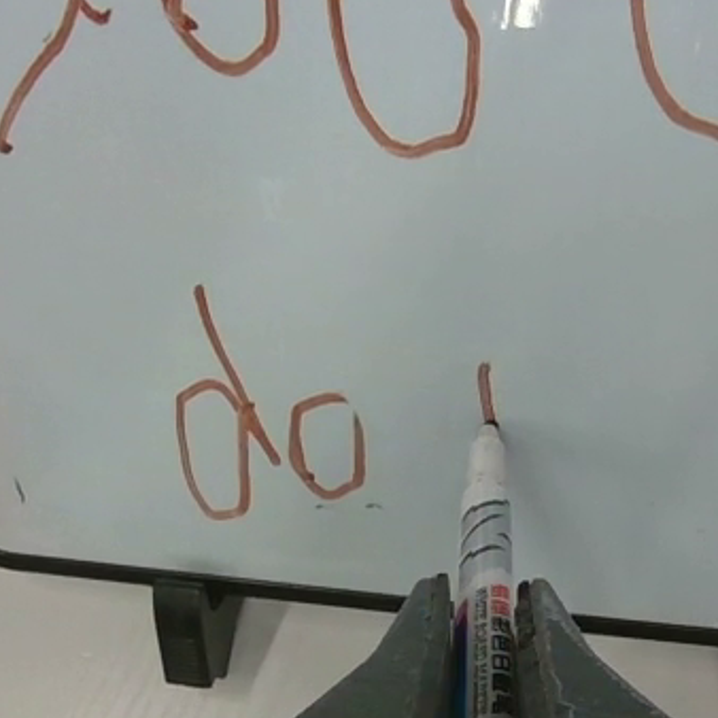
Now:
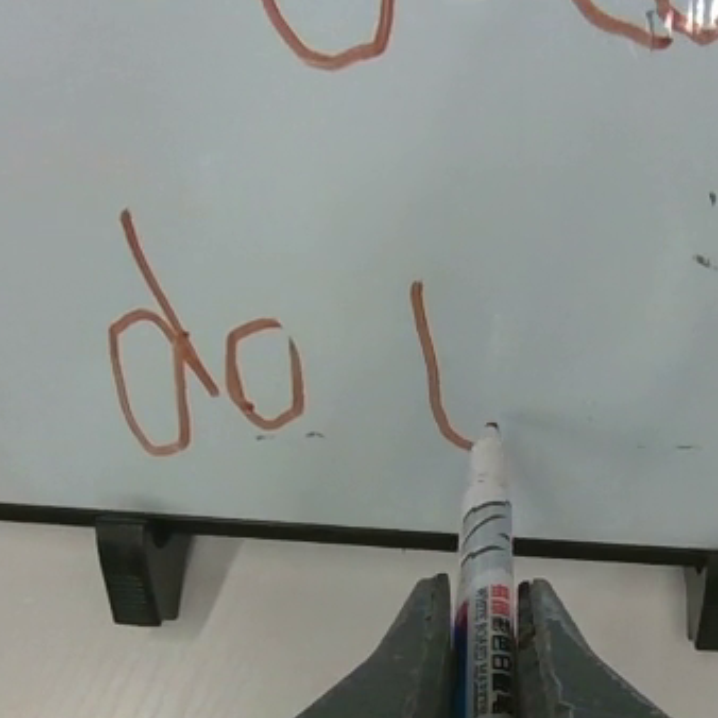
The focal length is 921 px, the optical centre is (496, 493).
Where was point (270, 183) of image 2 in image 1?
[344, 264]
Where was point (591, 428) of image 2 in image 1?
[652, 510]
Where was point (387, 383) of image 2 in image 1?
[449, 459]
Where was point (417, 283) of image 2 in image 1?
[484, 365]
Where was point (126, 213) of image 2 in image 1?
[199, 288]
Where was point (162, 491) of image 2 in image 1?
[219, 554]
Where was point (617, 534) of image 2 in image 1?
[672, 614]
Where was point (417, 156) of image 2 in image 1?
[491, 242]
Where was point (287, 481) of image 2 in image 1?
[344, 549]
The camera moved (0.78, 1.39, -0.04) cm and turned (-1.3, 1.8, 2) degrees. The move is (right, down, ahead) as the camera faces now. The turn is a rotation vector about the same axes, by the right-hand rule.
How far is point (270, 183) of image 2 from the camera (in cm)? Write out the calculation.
In image 1: (344, 264)
Lens distortion: small
Corrected for the turn = (344, 264) rotated by (1.3, -1.8, -2) degrees = (305, 246)
Parallax in y = 246 - 183 = 63 px
Pixels from centre = 246 - 493 = -247 px
Depth = (focal length * move down - pixels from centre * move ahead) / parallax = (921 * 1.39 - (-247) * (-0.04)) / 63 = (1280.19 - 9.88) / 63 = 1270.31 / 63 = 20.2 cm
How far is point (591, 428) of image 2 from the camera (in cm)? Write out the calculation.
In image 1: (652, 510)
Lens distortion: small
Corrected for the turn = (652, 510) rotated by (1.3, -1.8, -2) degrees = (623, 484)
Parallax in y = 484 - 428 = 56 px
Pixels from centre = 484 - 493 = -9 px
Depth = (focal length * move down - pixels from centre * move ahead) / parallax = (921 * 1.39 - (-9) * (-0.04)) / 56 = (1280.19 - 0.36) / 56 = 1279.83 / 56 = 22.9 cm
